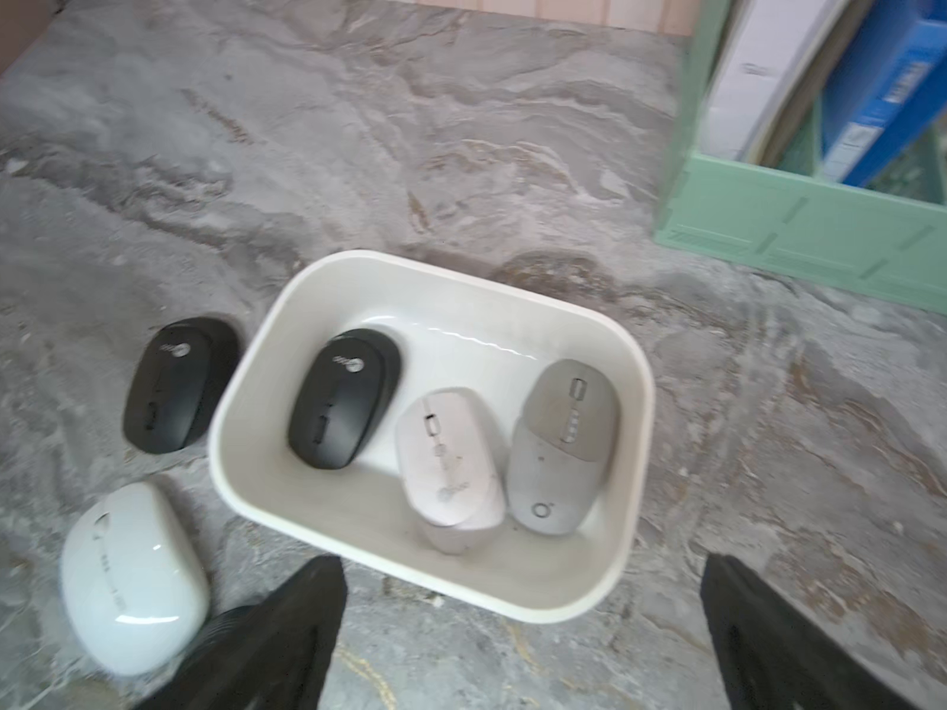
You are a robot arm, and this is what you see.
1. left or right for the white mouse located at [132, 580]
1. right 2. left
2
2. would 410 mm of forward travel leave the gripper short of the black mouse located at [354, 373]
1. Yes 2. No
2
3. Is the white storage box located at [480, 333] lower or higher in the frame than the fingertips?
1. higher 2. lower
1
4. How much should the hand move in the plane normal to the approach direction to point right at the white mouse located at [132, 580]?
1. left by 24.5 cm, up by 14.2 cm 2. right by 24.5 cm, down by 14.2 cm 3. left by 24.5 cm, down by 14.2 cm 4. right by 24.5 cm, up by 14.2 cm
3
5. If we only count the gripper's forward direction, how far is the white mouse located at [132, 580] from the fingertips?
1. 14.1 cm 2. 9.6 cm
2
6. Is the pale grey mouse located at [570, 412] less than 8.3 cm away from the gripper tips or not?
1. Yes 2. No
2
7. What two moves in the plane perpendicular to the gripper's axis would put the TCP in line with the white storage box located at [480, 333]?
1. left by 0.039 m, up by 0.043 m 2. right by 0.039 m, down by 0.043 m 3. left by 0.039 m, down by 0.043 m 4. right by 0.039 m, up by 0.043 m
3
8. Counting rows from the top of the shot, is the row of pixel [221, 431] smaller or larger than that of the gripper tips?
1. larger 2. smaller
2
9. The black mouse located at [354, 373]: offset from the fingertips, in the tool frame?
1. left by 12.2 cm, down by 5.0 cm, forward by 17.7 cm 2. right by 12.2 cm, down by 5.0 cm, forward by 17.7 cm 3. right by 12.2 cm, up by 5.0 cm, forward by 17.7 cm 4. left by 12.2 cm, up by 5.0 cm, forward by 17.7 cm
1
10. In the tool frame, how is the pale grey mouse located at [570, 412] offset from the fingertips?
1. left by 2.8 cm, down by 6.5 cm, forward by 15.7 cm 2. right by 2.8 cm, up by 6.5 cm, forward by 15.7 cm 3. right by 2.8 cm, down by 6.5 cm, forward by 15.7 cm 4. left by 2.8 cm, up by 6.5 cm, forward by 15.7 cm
3
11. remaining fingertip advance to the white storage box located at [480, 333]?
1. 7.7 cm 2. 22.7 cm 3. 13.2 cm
2
